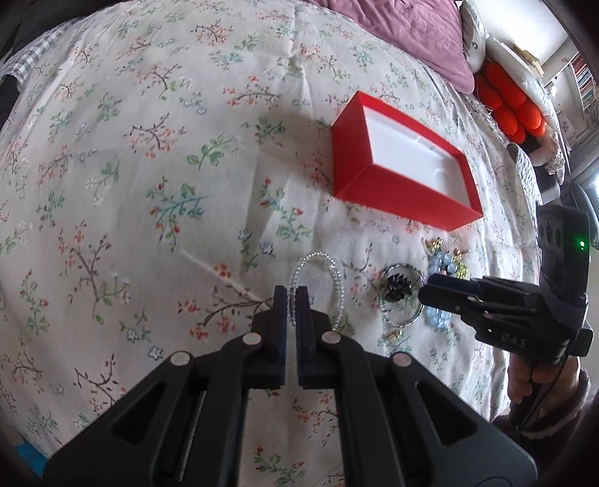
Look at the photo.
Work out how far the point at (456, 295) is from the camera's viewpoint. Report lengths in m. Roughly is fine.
0.14 m

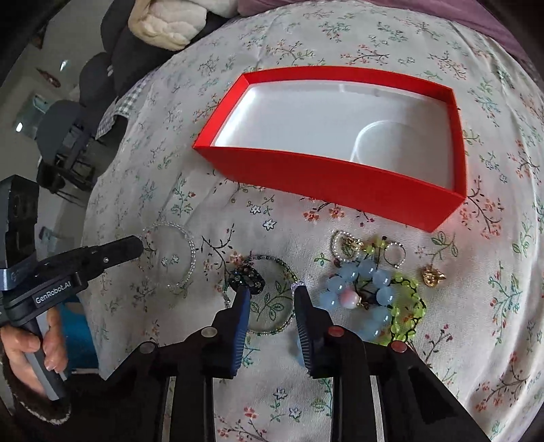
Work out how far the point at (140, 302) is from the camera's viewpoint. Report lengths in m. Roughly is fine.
0.19 m

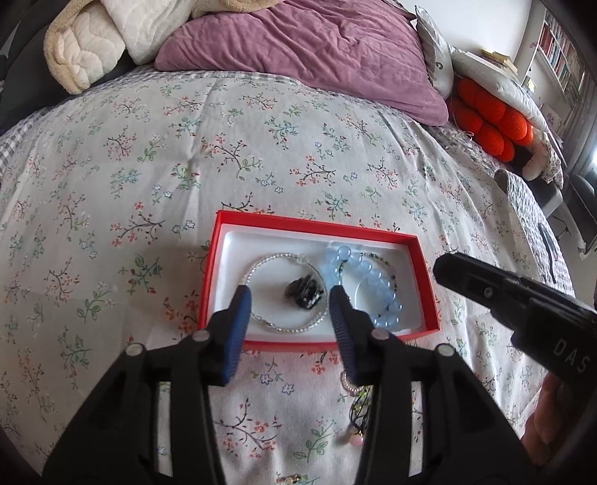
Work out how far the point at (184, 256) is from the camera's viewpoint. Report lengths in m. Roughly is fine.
0.19 m

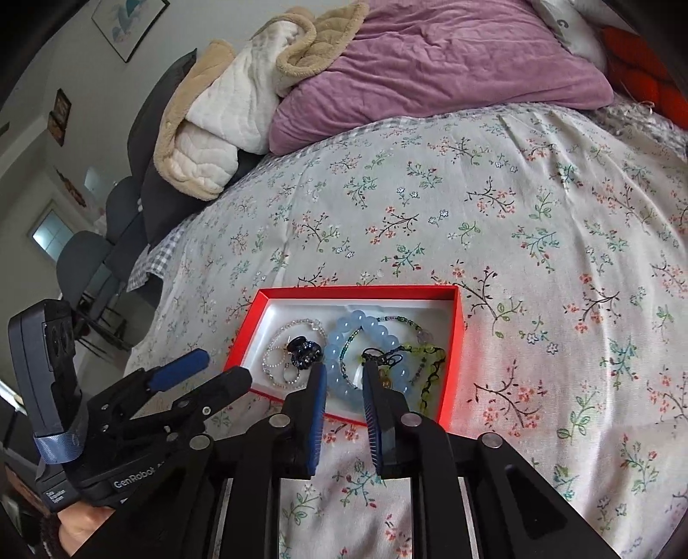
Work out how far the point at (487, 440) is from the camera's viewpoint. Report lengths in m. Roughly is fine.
0.06 m

